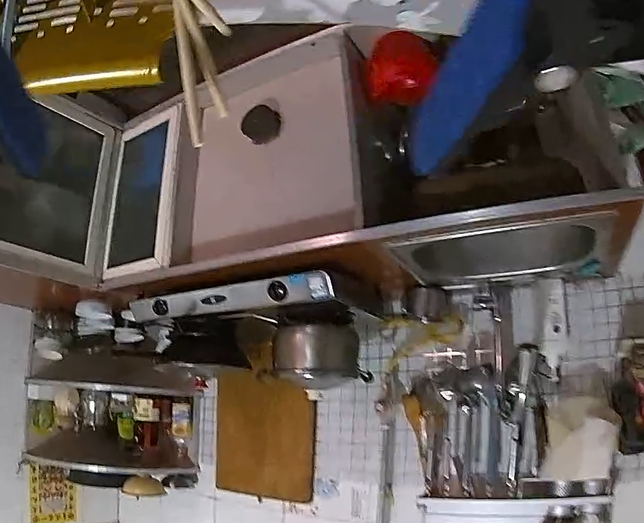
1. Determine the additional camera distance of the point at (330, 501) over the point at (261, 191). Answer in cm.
about 20.0 centimetres
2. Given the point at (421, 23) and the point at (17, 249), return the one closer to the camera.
the point at (421, 23)
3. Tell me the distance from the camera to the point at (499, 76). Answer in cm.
about 8.2 centimetres
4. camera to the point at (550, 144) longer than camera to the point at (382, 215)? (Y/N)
Y
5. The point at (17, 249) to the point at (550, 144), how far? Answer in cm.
about 168.6 centimetres
